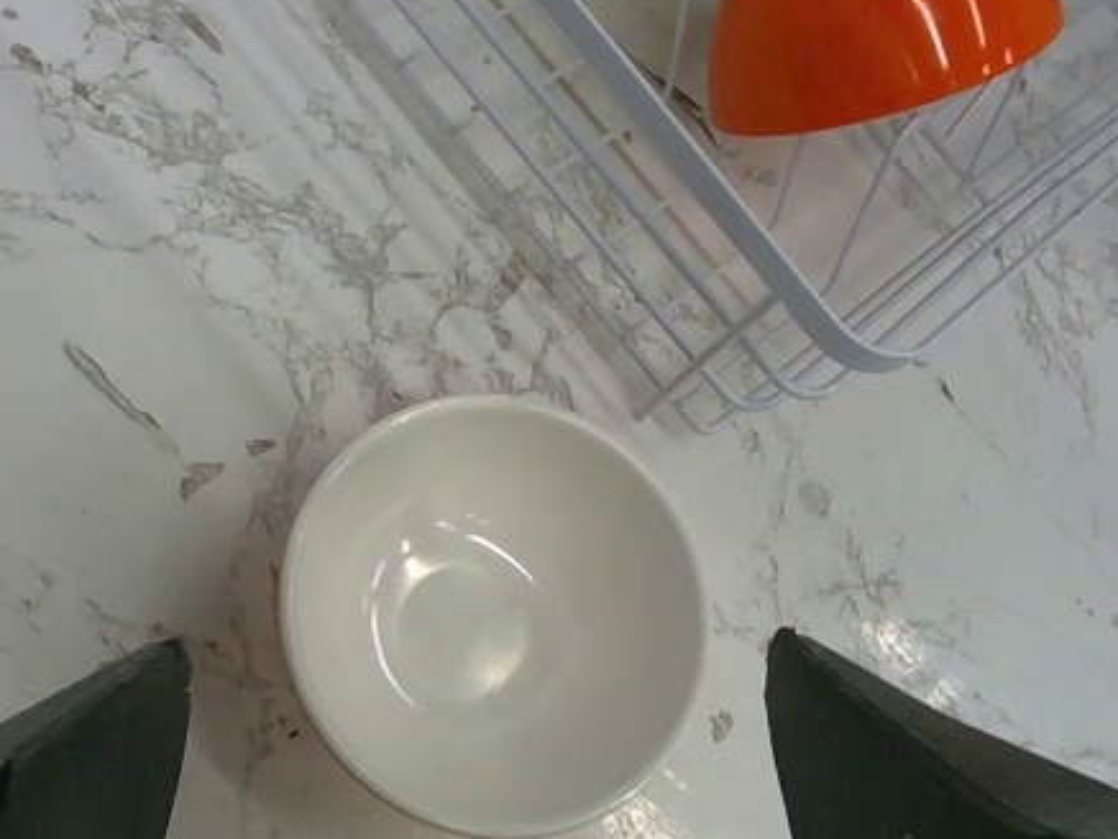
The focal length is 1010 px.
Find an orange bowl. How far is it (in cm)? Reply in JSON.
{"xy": [848, 21], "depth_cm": 29.2}
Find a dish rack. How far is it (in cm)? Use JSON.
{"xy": [819, 303], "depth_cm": 23.6}
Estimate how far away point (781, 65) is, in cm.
30.4
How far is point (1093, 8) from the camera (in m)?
0.481
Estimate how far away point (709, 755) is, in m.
0.325
